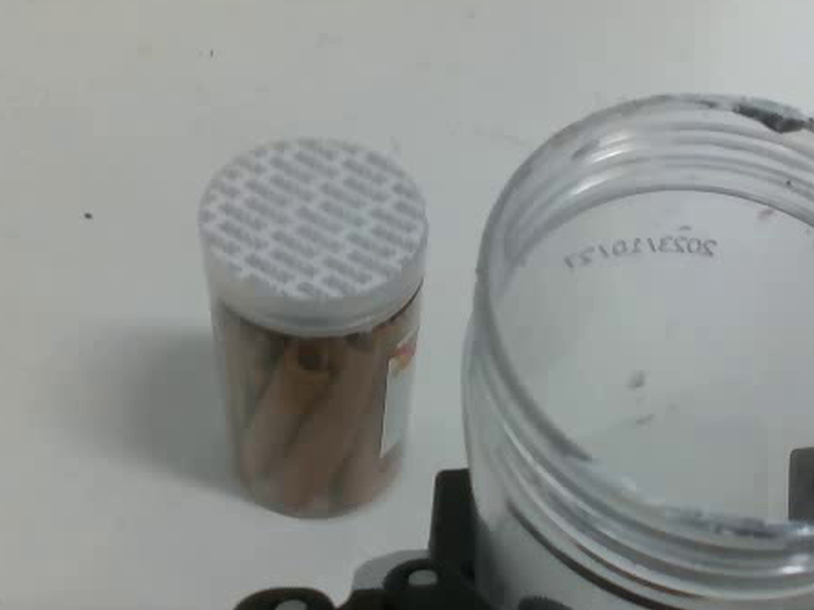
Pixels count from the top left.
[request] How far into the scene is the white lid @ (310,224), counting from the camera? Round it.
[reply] 31 cm
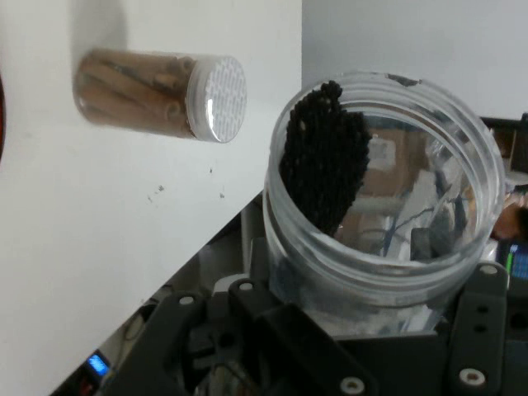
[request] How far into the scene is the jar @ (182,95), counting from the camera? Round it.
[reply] 35 cm
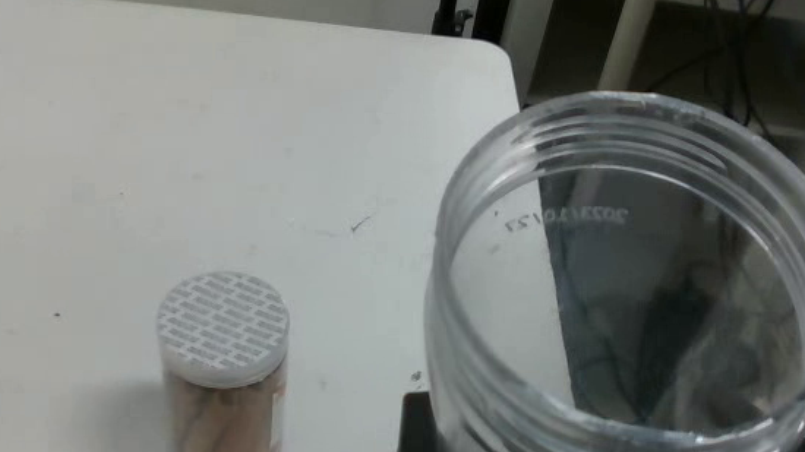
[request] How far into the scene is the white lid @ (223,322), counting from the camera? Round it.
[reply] 43 cm
